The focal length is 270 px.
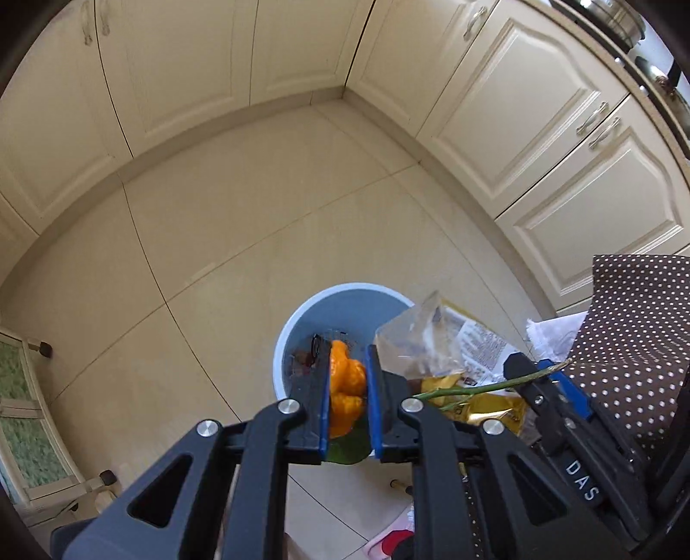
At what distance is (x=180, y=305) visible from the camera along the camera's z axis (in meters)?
0.521

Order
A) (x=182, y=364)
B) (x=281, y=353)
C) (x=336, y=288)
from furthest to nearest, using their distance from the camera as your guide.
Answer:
(x=182, y=364)
(x=336, y=288)
(x=281, y=353)

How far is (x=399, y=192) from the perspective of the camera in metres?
0.804

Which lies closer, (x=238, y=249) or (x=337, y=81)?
(x=238, y=249)

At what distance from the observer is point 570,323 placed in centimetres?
31.0

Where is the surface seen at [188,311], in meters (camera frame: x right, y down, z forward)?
(-0.349, 0.061, 0.521)

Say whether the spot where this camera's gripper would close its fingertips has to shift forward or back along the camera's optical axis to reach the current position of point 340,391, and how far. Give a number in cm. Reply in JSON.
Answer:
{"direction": "back", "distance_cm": 3.5}

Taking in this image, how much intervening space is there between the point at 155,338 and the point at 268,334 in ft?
0.878

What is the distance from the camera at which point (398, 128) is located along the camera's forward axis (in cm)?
86.2

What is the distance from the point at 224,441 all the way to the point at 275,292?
0.544 meters

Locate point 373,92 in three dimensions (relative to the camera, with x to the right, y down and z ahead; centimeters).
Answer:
(11.1, -73.9, 83.2)

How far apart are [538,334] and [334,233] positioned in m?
0.533

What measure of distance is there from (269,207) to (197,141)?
39.7cm

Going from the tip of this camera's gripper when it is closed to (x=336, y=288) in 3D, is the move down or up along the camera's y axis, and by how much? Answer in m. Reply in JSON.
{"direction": "up", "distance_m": 0.029}

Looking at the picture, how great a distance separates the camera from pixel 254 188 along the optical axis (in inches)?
26.68

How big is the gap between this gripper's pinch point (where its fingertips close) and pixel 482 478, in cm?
9.2

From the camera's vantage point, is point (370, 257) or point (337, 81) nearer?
point (370, 257)

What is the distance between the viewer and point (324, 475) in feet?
1.517

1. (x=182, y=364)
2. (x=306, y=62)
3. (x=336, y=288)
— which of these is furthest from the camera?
(x=306, y=62)

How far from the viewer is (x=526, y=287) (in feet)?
2.585

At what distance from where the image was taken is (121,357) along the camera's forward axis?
0.436 m

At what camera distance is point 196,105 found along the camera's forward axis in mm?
568

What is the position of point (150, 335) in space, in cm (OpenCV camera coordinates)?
(-43.8, 11.6, 47.6)

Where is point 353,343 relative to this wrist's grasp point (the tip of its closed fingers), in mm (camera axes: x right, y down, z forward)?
(19, 82, 385)

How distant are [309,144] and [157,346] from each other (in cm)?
74.2

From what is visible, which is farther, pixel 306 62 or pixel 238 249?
pixel 306 62

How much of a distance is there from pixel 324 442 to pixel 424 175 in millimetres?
962
